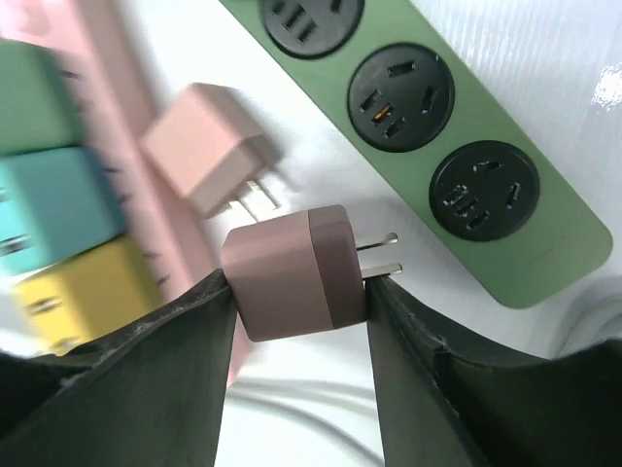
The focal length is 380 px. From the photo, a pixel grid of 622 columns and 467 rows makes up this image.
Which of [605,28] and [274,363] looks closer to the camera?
[605,28]

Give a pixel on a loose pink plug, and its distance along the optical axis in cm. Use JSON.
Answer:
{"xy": [199, 146], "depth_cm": 15.8}

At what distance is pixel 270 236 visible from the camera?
126mm

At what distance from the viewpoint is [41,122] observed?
5.55 inches

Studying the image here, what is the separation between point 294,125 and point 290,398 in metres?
0.155

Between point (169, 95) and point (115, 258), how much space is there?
80 mm

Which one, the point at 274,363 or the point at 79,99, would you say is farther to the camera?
the point at 274,363

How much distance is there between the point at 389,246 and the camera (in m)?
0.181

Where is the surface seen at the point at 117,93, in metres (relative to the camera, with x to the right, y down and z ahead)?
(-0.081, -0.058, 0.160)

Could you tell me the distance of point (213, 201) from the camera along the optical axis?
164 mm

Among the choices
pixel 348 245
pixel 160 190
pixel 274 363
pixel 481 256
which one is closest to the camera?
pixel 348 245

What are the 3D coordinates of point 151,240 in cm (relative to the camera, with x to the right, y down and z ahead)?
(-7.3, 0.5, 17.6)

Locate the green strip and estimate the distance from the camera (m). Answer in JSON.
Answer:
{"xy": [466, 117], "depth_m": 0.132}

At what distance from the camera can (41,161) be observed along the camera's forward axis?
0.139m

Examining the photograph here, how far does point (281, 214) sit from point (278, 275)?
6.8 centimetres

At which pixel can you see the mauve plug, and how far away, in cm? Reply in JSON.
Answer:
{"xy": [282, 268], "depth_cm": 12.4}

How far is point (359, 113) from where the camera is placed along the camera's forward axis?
0.137 metres

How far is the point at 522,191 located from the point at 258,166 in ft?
0.325

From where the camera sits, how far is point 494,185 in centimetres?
13.4

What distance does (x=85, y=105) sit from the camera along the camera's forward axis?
162 mm
